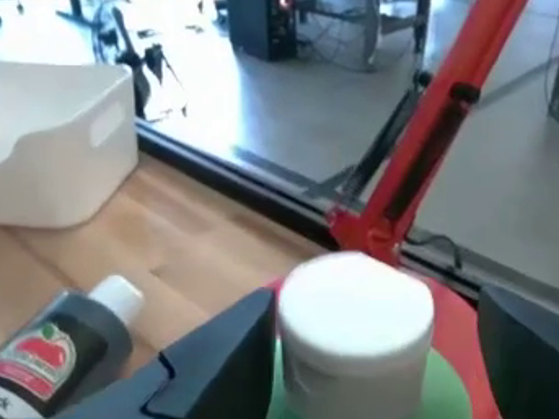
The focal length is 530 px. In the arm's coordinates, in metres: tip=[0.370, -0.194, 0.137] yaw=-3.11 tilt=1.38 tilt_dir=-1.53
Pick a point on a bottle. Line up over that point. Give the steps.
Bottle: at (61, 359)
Spot straight below the gripper: (390, 313)
Gap right in the image: about -0.135 m
Gap up in the image: about 0.082 m (measured in the arm's xy plane; from this camera angle, the point appears below the landing spot)
Image right, in the arm's axes = (cos(yaw), sin(yaw)) = (cos(-3.11), sin(-3.11)) = (-1.000, -0.032)
Image up, in the arm's axes = (-sin(yaw), cos(yaw)) = (0.032, -1.000)
Move = gap right * image right + gap up * image up = -0.135 * (-1.000, -0.032) + 0.082 * (0.032, -1.000) = (0.138, -0.078) m
Goal = tip + move = (0.370, -0.194) + (0.138, -0.078) = (0.508, -0.272) m
Distance to move = sqrt(0.138^2 + (-0.078)^2) = 0.159 m
Lined up already (within 0.02 m)? 0.159 >= 0.02, so no
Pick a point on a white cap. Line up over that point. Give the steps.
White cap: at (116, 294)
Spot straight below the gripper: (390, 313)
Gap right in the image: about -0.130 m
Gap up in the image: about 0.132 m
Image right, in the arm's axes = (cos(yaw), sin(yaw)) = (cos(-3.11), sin(-3.11)) = (-1.000, -0.032)
Image up, in the arm's axes = (-sin(yaw), cos(yaw)) = (0.032, -1.000)
Move = gap right * image right + gap up * image up = -0.130 * (-1.000, -0.032) + 0.132 * (0.032, -1.000) = (0.134, -0.128) m
Goal = tip + move = (0.370, -0.194) + (0.134, -0.128) = (0.504, -0.322) m
Distance to move = sqrt(0.134^2 + (-0.128)^2) = 0.185 m
Lined up already (within 0.02 m)? 0.185 >= 0.02, so no
